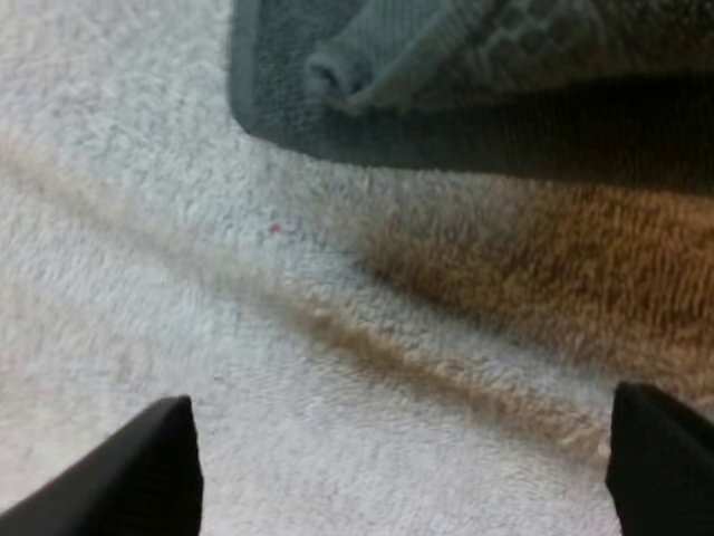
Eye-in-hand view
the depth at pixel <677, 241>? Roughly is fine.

I'd estimate 0.20 metres.

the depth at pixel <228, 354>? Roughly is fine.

I'd estimate 0.24 metres.

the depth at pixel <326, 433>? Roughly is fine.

I'd estimate 0.23 metres.

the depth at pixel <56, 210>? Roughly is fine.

I'd estimate 0.25 metres.

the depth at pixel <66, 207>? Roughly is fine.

I'd estimate 0.25 metres.

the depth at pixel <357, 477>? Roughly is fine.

I'd estimate 0.23 metres.

